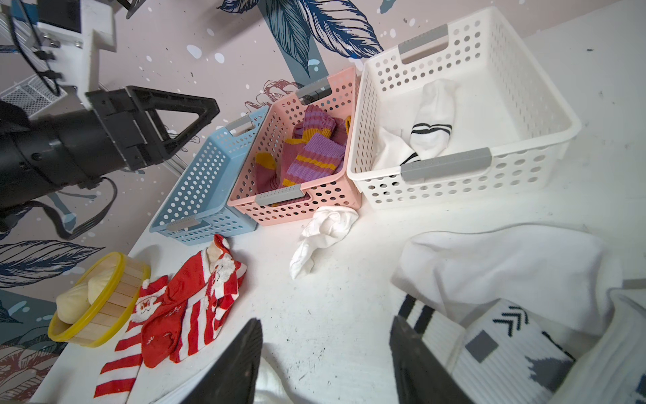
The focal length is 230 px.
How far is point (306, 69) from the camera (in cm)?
54.8
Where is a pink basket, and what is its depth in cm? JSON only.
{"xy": [333, 190], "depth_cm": 30.8}
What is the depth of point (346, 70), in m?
0.458
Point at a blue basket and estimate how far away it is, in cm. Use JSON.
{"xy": [187, 208], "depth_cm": 51.5}
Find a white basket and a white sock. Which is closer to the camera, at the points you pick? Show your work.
White basket: pixel (516, 125), depth ≈ 29.8 cm
White sock: pixel (431, 129), depth ≈ 34.0 cm
Compare the depths: 29.8 < 34.0
Answer: white basket
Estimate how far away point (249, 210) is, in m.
0.379
